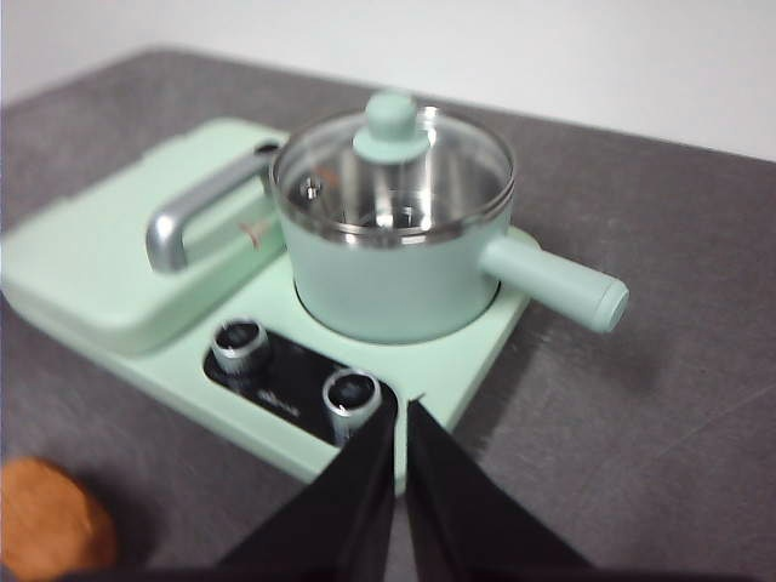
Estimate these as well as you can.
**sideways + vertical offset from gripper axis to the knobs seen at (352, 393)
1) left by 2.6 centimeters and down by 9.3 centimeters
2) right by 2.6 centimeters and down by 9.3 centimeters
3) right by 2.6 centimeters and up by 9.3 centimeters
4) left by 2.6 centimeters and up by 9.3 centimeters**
1

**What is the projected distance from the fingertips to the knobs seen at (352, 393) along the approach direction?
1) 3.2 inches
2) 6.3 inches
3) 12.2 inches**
2

